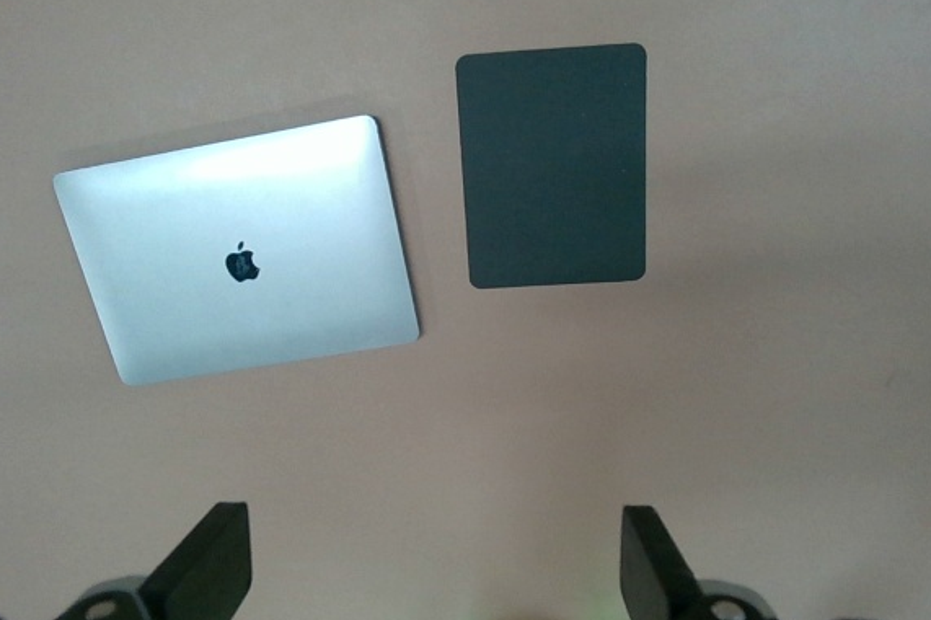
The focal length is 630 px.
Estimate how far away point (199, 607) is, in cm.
12.4
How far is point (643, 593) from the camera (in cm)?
13.1
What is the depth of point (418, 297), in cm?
60.4
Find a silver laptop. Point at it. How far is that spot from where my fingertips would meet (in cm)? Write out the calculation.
Where the fingertips would meet: at (435, 538), depth ≈ 16.4 cm
Silver laptop: at (247, 252), depth ≈ 58.6 cm
Ahead = object depth − fingertip depth = 58.6 − 16.4 = 42.2 cm
Right of the fingertips ≈ -20.1 cm
Down from the fingertips ≈ -10.6 cm
Straight-line distance = √(ahead² + right² + down²) = √(42.2² + (-20.1)² + (-10.6)²) = 47.9 cm
